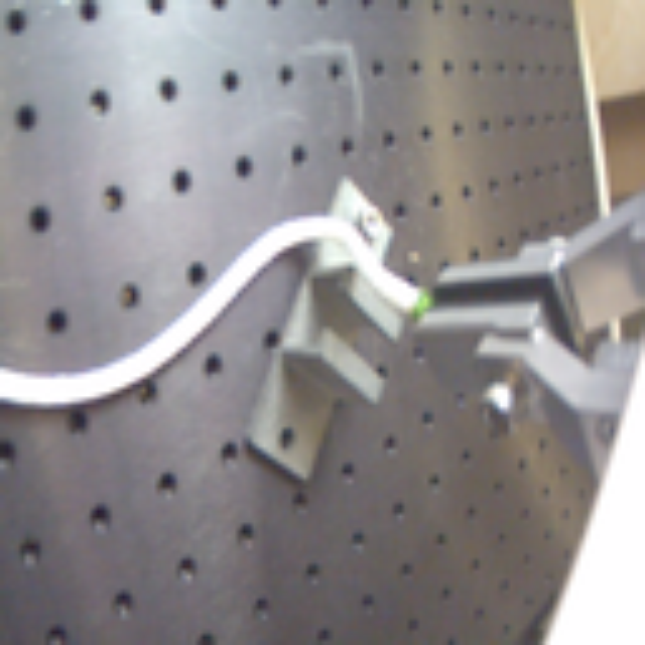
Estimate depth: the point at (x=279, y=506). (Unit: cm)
19.7

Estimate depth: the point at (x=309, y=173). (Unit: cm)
20.3

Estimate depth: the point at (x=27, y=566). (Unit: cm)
14.2

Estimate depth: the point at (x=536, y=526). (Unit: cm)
30.9

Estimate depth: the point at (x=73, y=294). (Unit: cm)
15.1

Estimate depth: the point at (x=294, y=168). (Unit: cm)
19.9

